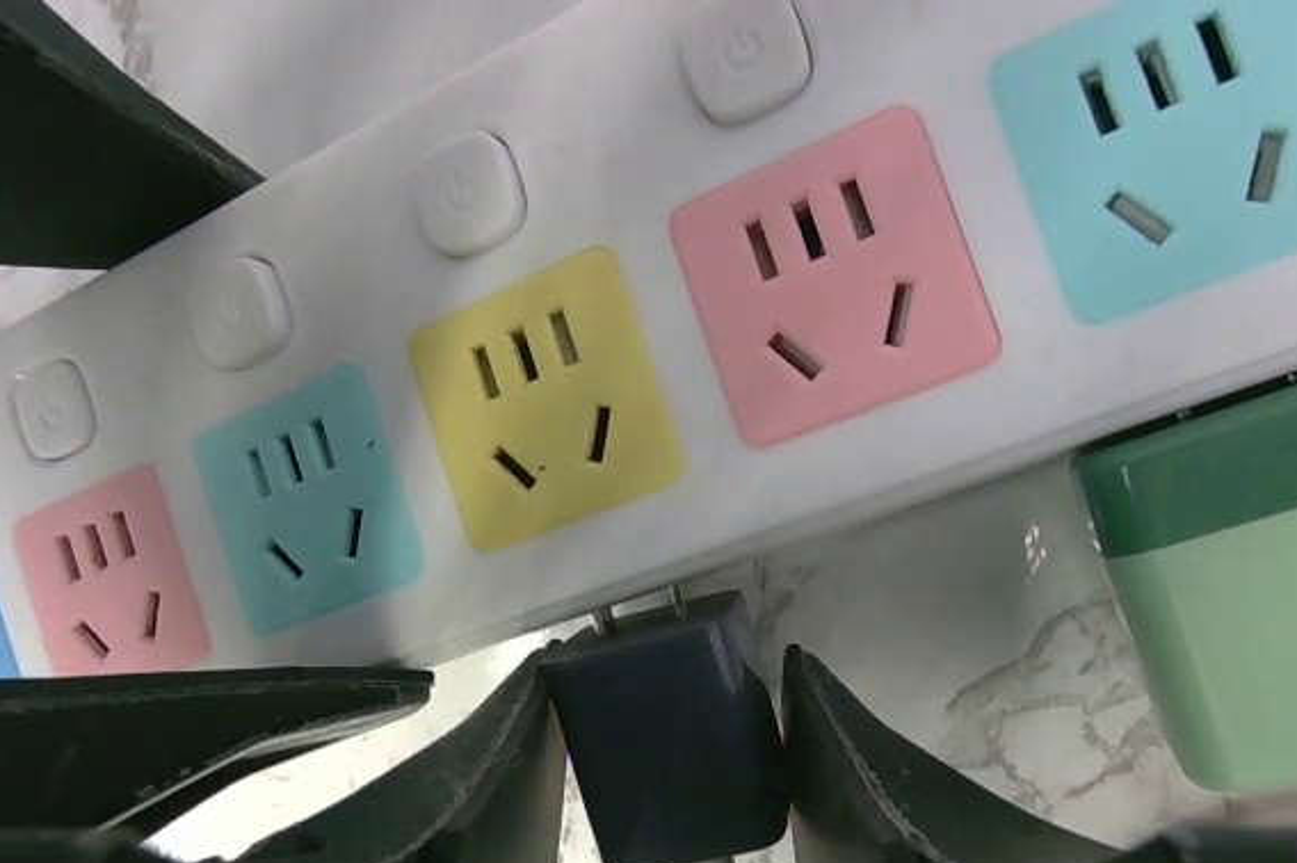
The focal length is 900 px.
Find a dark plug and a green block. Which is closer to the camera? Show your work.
Dark plug: pixel (663, 729), depth: about 12.4 cm
Green block: pixel (1261, 583), depth: about 10.2 cm
Compare the depths: 10.2 < 12.4
Answer: green block
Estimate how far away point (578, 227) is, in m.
0.117
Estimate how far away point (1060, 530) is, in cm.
14.2
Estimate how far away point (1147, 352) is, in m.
0.102
